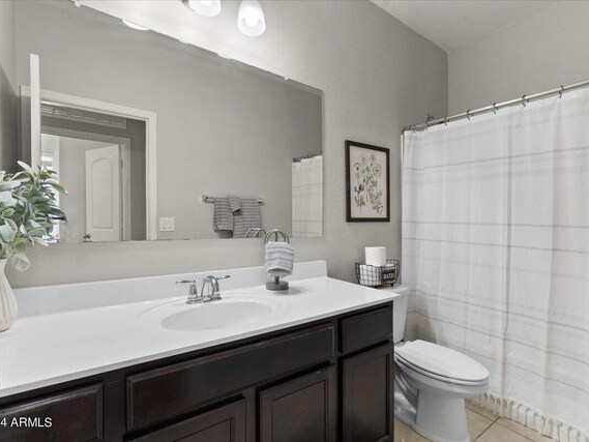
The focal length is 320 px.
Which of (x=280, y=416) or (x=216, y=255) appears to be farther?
(x=216, y=255)

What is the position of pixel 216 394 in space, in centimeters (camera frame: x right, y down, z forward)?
(-23, 51, 94)

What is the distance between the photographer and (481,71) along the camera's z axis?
2541mm

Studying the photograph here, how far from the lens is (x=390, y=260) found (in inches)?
84.4

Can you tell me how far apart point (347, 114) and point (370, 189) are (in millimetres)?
517

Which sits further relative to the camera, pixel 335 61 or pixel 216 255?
pixel 335 61

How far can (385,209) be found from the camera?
225cm

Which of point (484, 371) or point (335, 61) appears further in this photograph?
point (335, 61)

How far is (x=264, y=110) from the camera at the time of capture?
1718 millimetres

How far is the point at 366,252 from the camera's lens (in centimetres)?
198

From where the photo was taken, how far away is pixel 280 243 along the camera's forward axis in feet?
5.03

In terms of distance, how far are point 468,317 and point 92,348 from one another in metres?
2.00

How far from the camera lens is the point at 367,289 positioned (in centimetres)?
156

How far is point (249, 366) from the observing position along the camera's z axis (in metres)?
1.00

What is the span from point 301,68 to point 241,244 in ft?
3.51

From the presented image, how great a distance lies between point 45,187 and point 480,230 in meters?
2.13

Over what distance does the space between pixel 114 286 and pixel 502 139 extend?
2.14 meters

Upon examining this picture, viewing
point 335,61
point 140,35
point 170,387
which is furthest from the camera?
point 335,61

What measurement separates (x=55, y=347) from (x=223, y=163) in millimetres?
972

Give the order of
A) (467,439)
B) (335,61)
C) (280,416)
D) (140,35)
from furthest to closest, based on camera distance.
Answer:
(335,61) → (467,439) → (140,35) → (280,416)

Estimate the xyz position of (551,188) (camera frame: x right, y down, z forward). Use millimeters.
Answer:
(1369, -171, 1640)

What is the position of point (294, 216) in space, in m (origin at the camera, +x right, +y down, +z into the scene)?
(0.00, -0.02, 1.80)

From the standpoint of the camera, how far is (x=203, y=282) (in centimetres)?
143
